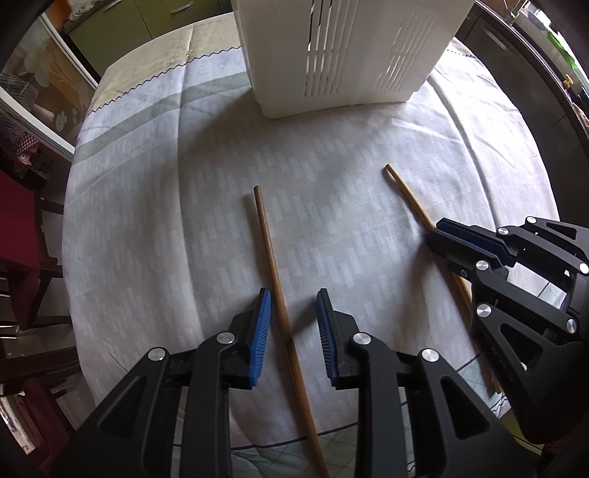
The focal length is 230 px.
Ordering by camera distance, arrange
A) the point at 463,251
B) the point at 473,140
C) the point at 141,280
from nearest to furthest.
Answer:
the point at 463,251
the point at 141,280
the point at 473,140

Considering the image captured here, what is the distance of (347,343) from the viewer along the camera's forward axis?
7.6cm

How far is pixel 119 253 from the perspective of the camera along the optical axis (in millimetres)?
131

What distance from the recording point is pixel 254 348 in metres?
0.077

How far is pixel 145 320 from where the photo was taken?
4.90 inches

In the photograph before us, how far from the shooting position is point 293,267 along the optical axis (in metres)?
0.132

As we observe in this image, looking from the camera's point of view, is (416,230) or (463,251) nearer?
(463,251)

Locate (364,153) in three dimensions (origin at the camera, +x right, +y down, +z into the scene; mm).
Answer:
(50, -61, 144)

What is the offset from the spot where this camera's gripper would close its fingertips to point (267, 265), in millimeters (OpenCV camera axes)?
(-14, -21, 1)

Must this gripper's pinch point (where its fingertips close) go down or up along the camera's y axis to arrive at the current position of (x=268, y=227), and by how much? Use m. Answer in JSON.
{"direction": "up", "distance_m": 0.043}

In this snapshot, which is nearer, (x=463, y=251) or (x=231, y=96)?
(x=463, y=251)

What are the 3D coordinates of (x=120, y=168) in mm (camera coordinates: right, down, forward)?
(-143, -60, 142)

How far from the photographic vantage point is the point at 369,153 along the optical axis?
144 mm

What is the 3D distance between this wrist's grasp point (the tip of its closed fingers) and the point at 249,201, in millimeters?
65

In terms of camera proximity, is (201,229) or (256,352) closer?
(256,352)

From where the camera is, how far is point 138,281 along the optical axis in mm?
129

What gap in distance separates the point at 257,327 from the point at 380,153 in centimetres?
13.6

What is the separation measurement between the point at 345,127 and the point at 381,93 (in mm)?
44

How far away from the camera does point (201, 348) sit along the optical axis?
0.072 m

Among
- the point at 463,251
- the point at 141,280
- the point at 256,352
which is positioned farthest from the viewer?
the point at 141,280

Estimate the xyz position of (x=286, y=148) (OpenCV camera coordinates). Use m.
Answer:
(-0.004, -0.062, 0.144)

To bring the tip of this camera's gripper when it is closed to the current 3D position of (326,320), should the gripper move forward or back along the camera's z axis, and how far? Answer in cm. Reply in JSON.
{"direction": "back", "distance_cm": 3.8}

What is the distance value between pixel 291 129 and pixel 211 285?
0.383 ft

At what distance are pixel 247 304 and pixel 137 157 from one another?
0.146 metres

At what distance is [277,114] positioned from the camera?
0.469ft

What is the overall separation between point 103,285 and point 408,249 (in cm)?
22.2

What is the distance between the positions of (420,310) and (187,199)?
17.1cm
